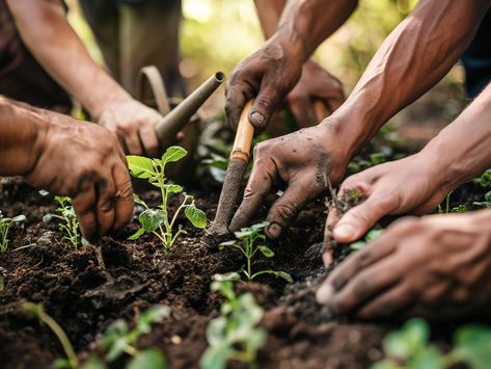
the camera and the green sprout seen at column 166, row 190 more than 100 cm apart? Return a boolean. false
the camera and the wooden tool handle seen at column 243, row 135 more than 50 cm apart? Return a boolean. true
the camera and the metal pipe more than 170 cm apart? Return a boolean. false
the camera and the spot at pixel column 426, row 181 more than 38 cm apart? Return a boolean. true
the camera and the spot at pixel column 26, row 151 more than 100 cm apart? Return a boolean. false
the camera and the spot at pixel column 459, row 237 more than 90 cm apart? Return a boolean. false
What's the spatial distance between the spot at pixel column 26, row 151 and the metal pipe seen at column 186, row 110? I get 31.0 cm.
